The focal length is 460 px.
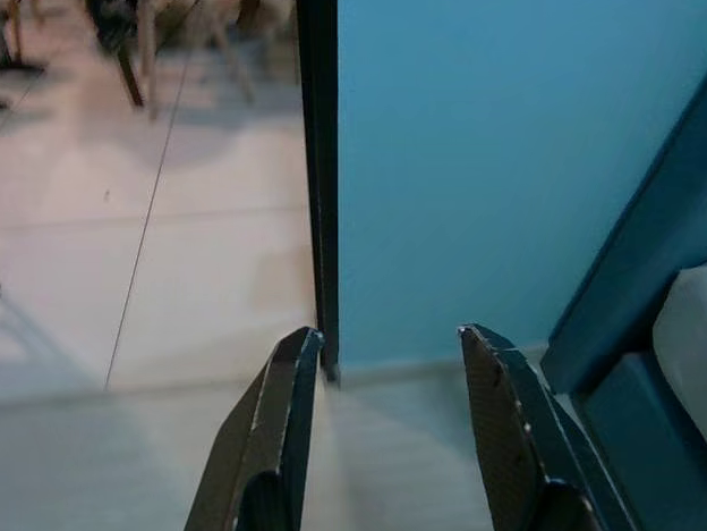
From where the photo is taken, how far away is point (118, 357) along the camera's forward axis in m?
0.938

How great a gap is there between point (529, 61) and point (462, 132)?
9.3 cm

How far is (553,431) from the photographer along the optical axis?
72mm

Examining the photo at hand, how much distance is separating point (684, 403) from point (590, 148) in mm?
386

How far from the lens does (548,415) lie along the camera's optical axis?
7.5 cm

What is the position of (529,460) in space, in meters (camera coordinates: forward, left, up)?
(0.071, -0.027, -0.030)

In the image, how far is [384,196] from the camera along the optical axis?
0.564m

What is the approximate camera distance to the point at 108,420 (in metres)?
0.854

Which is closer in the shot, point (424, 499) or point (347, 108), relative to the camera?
point (347, 108)

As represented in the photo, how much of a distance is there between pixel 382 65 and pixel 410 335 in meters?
0.499

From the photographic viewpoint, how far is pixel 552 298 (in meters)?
0.801

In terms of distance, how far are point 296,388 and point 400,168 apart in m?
0.474

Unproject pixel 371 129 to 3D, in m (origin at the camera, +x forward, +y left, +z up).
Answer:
(0.490, -0.019, 0.143)

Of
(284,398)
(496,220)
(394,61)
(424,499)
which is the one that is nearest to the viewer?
(284,398)

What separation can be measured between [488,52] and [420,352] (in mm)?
563

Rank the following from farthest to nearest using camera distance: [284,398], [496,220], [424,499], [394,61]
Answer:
[424,499] → [496,220] → [394,61] → [284,398]

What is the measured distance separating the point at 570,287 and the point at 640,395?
0.195 metres

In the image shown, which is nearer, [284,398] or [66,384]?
[284,398]

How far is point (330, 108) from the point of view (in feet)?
1.554

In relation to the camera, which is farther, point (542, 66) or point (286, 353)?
point (542, 66)

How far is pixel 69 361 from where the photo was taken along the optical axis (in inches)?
36.58

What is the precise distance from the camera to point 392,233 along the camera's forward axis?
0.616 meters

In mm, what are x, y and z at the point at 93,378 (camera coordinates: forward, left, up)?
(906, 502, -218)
